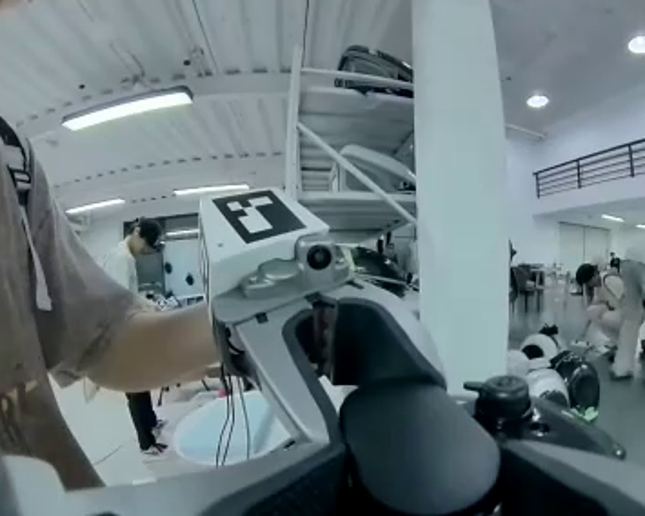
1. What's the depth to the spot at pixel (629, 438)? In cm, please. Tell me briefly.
It's roughly 56 centimeters from the lens.
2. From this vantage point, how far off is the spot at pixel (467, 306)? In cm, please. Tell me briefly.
The camera is 77 centimeters from the spot at pixel (467, 306).
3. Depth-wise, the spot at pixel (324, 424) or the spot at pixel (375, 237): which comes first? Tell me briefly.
Should be the spot at pixel (324, 424).
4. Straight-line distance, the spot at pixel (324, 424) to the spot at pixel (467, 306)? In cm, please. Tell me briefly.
Estimated: 81 centimeters.
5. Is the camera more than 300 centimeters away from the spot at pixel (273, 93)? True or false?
false
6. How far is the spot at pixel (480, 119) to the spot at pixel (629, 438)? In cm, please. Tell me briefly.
Roughly 165 centimeters in a straight line.
